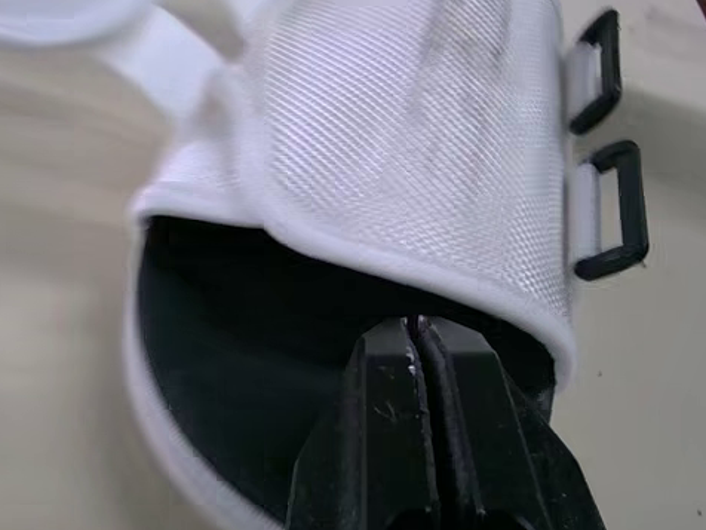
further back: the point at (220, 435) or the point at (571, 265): the point at (571, 265)
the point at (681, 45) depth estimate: 32.5 cm
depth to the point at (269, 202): 10.1 cm
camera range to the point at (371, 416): 6.4 cm
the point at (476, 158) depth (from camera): 11.8 cm
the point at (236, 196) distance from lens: 10.4 cm
